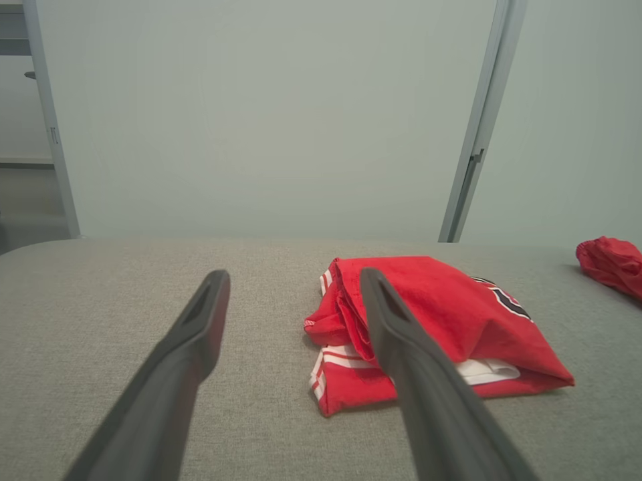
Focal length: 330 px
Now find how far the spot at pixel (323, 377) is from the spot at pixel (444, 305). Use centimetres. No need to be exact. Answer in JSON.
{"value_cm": 12}
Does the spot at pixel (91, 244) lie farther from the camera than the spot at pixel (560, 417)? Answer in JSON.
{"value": true}
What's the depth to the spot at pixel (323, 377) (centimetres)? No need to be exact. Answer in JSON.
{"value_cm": 26}
